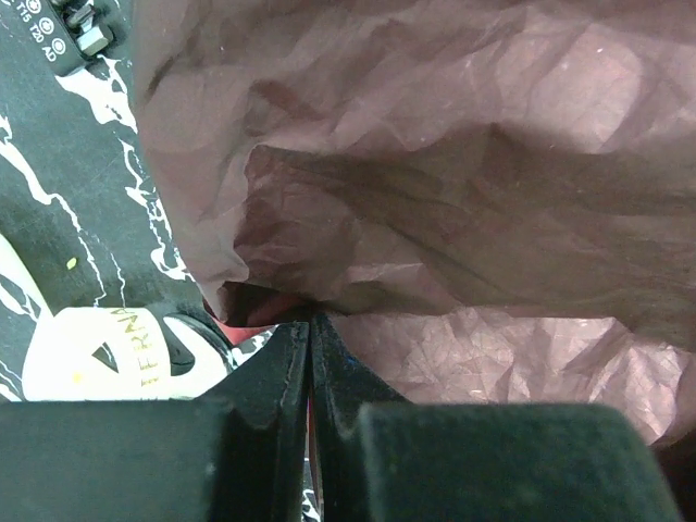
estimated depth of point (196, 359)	21.0 centimetres
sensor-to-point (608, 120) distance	11.5 centimetres
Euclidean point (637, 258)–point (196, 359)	17.3 centimetres
